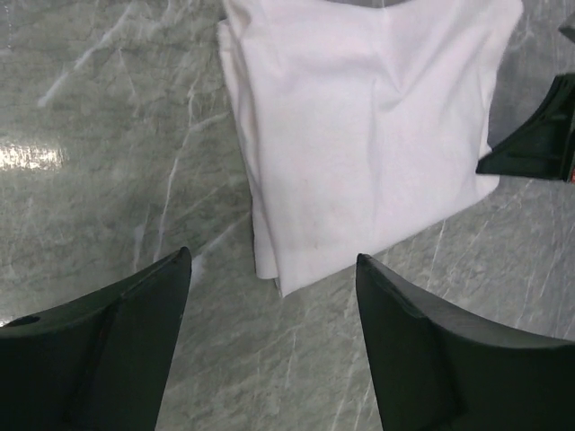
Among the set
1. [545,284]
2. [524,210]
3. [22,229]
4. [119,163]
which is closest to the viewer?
[22,229]

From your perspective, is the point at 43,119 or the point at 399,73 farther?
the point at 399,73

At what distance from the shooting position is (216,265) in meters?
0.249

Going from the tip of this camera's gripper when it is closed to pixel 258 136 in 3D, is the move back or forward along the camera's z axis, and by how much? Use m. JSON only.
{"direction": "forward", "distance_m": 0.090}

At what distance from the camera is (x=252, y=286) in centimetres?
26.6

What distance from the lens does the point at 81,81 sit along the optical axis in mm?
200

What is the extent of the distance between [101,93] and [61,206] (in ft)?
0.230

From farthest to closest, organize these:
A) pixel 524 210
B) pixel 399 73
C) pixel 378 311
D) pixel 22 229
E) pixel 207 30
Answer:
pixel 524 210 > pixel 399 73 > pixel 207 30 > pixel 22 229 > pixel 378 311

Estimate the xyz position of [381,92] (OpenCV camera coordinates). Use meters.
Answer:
(0.076, -0.099, 0.278)

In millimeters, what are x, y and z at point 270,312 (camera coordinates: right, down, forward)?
(-12, 74, 276)

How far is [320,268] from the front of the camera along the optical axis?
0.269 meters

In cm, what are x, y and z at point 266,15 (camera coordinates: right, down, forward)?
(-1.4, -13.9, 23.9)

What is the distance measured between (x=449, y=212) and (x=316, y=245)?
0.542 ft

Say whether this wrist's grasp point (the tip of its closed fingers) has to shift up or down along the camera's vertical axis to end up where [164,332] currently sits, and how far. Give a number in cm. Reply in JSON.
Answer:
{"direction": "down", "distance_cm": 2.1}

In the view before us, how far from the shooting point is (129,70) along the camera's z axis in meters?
0.213

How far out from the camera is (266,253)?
0.261 meters

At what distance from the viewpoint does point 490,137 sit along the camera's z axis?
424 millimetres

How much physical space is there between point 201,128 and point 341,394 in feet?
0.858

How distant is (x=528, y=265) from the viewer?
49.8 centimetres

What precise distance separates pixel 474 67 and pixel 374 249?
0.206 meters

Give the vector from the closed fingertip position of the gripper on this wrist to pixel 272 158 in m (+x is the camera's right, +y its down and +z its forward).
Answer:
(-0.003, -0.058, 0.091)

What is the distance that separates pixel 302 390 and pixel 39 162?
10.03 inches

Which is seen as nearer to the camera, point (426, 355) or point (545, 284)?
point (426, 355)

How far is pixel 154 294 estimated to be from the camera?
109 mm

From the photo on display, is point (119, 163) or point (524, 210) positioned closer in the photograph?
point (119, 163)

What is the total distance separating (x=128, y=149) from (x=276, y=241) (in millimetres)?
114

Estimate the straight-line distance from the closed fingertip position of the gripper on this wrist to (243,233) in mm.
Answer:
113
